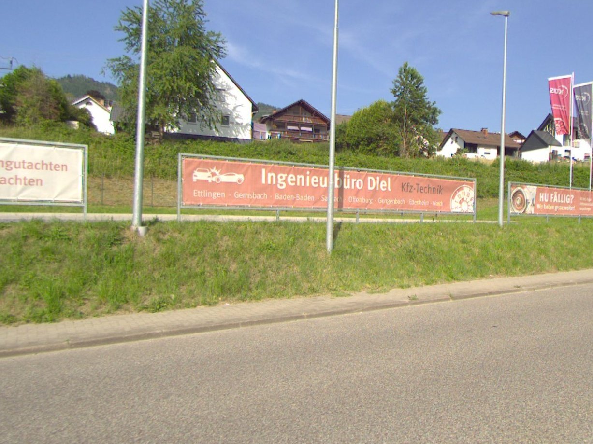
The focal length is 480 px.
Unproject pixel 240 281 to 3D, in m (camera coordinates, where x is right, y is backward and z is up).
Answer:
(-0.91, -8.05, -0.95)

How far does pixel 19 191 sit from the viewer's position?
792cm

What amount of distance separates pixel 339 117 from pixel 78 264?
65.2 metres

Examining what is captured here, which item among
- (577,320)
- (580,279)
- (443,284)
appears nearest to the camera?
(577,320)

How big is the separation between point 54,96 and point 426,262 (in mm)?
45571

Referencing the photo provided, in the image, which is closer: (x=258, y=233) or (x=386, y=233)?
(x=258, y=233)

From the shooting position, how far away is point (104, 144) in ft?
138

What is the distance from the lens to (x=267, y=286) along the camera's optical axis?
8.16 metres

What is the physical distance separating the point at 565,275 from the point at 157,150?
36662 millimetres

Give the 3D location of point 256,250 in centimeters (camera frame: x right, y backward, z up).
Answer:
(-71, -878, -50)

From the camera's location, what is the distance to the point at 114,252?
25.3 ft

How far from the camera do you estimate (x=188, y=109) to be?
44.0 metres

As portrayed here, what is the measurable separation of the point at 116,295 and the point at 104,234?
4.32ft

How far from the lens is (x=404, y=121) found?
52.5 meters

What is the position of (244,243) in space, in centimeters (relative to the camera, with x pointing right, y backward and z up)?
(-94, -878, -38)

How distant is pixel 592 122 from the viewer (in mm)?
28308

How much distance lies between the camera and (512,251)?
11.8 meters

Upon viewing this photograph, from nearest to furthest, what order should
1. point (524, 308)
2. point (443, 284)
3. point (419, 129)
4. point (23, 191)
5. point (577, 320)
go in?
1. point (577, 320)
2. point (524, 308)
3. point (23, 191)
4. point (443, 284)
5. point (419, 129)

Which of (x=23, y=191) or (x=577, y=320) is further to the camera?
(x=23, y=191)

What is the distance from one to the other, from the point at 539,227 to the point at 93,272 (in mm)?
12079

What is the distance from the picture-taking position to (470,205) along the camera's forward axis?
1322cm

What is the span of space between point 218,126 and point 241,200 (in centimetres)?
4475

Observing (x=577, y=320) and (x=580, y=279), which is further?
(x=580, y=279)
